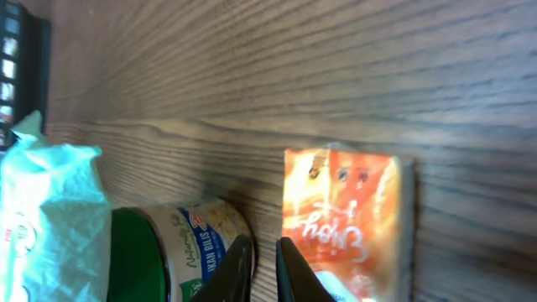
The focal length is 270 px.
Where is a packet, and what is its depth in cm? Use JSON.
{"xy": [349, 188], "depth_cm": 10.6}
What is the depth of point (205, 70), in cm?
20.3
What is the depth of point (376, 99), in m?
0.125
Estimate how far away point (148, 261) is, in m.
0.113
